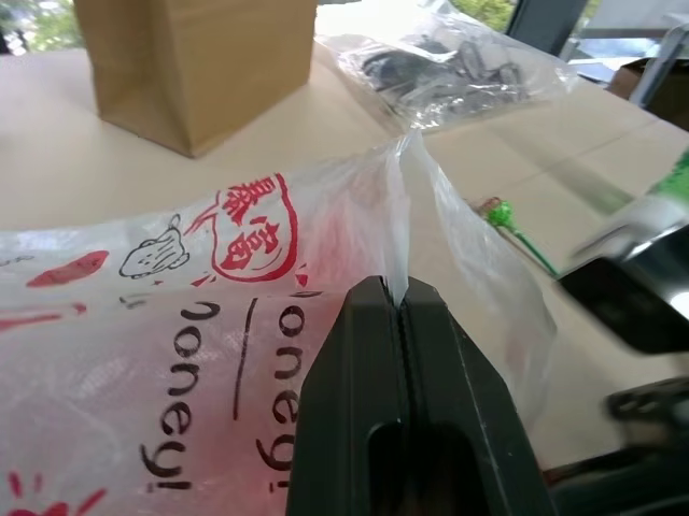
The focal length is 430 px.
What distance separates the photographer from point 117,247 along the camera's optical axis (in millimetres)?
164

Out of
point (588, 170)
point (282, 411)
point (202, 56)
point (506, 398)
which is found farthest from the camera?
point (588, 170)

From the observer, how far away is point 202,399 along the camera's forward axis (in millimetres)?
91

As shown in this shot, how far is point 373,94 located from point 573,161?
22.0cm

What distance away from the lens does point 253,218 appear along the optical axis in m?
0.153

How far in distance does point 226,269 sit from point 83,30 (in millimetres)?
271

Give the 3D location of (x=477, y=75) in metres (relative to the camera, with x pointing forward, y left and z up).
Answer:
(0.458, -0.144, 0.203)

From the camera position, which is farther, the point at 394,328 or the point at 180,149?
the point at 180,149

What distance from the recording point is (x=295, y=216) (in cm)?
14.7

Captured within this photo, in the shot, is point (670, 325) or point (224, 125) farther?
point (224, 125)

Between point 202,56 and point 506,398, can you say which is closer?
point 506,398

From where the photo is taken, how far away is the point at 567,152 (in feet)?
1.477

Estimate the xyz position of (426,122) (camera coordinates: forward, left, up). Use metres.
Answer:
(0.425, -0.082, 0.140)

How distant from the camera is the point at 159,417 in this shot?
8.9 centimetres

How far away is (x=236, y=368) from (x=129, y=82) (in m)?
0.311

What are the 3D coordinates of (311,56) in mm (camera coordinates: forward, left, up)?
(433, 34, 211)

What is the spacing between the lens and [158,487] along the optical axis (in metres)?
0.085

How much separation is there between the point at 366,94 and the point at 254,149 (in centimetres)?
16.2

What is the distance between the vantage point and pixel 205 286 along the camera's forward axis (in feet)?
0.436

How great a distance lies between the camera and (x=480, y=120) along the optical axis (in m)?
0.459

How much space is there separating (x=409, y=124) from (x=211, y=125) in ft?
0.629

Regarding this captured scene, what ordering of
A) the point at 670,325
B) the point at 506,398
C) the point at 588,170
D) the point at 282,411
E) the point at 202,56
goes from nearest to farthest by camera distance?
the point at 506,398 < the point at 282,411 < the point at 670,325 < the point at 202,56 < the point at 588,170

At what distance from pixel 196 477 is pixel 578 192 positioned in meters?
0.409
